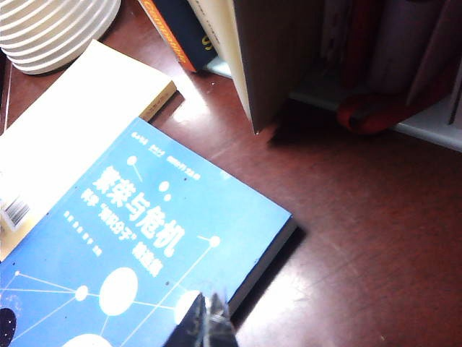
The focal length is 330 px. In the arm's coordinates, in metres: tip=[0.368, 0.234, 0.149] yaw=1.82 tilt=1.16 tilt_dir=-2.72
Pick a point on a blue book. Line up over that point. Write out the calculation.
Blue book: at (156, 228)
Where the gripper would land: (290, 342)
Gap right in the picture ≈ -0.079 m
Gap up in the picture ≈ 0.066 m
Picture right, in the arm's axes = (cos(yaw), sin(yaw)) = (cos(1.82), sin(1.82)) = (-0.247, 0.969)
Picture up, in the arm's axes = (-sin(yaw), cos(yaw)) = (-0.969, -0.247)
Move = gap right × picture right + gap up × picture up = -0.079 × (-0.247, 0.969) + 0.066 × (-0.969, -0.247) = (-0.044, -0.093) m
Target = tip + move = (0.368, 0.234) + (-0.044, -0.093) = (0.324, 0.141) m
Distance to move = √((-0.044)² + (-0.093)²) = 0.103 m
Lined up already (within 0.02 m)? 0.103 ≥ 0.02, so no
